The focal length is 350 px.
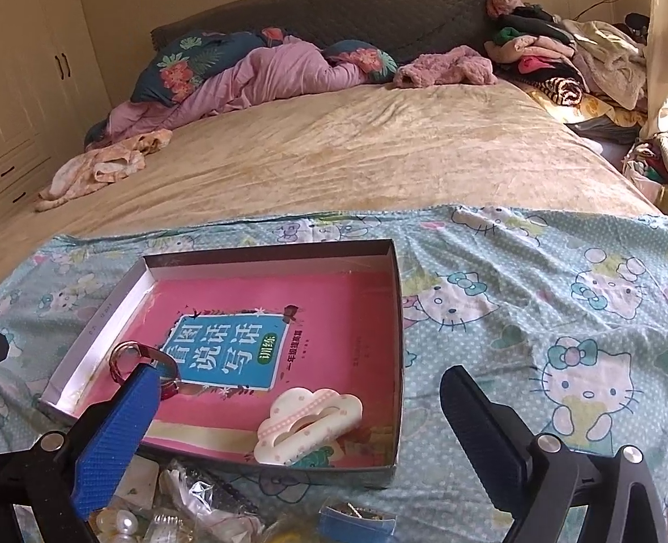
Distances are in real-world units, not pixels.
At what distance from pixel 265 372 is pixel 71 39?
10.009 ft

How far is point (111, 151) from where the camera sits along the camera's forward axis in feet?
3.103

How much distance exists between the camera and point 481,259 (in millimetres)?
340

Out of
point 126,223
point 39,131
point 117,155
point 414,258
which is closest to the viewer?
point 414,258

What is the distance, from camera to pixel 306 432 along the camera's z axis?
19.8cm

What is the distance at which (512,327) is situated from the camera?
265mm

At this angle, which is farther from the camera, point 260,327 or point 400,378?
point 260,327

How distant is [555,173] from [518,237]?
271 millimetres

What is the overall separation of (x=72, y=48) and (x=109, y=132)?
5.531ft

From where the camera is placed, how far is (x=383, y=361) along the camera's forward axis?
26.6 centimetres

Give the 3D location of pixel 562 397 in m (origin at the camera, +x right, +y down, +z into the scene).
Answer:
(0.171, 0.091, 0.204)

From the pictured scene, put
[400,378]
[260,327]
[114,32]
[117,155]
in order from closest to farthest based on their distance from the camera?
[400,378], [260,327], [117,155], [114,32]

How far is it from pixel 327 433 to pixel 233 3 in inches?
92.77

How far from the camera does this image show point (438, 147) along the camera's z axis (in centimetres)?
64.5

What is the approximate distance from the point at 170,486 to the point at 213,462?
0.034 m

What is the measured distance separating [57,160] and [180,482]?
2.672 metres

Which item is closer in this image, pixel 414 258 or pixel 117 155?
pixel 414 258

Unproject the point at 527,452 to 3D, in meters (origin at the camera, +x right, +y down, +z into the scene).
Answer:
(0.047, 0.042, 0.065)

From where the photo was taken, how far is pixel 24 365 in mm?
297

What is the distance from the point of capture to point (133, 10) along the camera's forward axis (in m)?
1.708

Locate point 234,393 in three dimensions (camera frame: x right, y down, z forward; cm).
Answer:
(-7.8, 9.7, 25.8)

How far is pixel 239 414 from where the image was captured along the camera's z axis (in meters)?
0.241

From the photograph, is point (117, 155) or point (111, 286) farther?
point (117, 155)
